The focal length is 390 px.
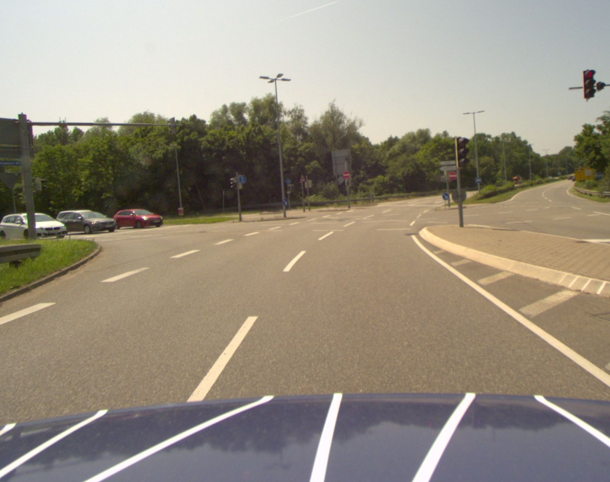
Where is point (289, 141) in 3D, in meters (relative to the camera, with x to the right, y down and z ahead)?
(-2.08, -14.75, 56.99)

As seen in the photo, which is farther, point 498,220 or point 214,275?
point 498,220

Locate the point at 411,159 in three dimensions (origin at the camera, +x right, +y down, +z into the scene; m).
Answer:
(21.60, -16.33, 75.55)

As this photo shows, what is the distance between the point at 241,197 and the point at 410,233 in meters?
40.1

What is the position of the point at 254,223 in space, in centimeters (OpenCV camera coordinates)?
(-321, -121, 2613)

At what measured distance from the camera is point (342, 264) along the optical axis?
9.27 m

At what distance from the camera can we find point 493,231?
42.9 feet

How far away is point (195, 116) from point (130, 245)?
40817 millimetres

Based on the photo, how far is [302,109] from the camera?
66305 mm

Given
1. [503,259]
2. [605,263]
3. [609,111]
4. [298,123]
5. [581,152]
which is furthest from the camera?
[298,123]

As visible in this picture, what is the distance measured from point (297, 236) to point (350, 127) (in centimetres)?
5895

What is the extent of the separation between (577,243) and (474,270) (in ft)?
13.2

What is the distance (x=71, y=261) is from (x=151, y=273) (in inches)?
95.1

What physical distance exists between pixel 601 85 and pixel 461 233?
29.2 ft

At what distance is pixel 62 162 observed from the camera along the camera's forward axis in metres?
62.8

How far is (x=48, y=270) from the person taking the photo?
352 inches

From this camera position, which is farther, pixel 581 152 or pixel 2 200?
pixel 2 200

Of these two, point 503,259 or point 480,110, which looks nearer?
point 503,259

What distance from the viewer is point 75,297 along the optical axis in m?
7.33

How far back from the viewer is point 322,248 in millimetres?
12343

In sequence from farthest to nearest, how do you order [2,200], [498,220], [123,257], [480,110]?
1. [2,200]
2. [480,110]
3. [498,220]
4. [123,257]

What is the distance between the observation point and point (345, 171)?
39929mm

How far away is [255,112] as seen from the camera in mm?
70170
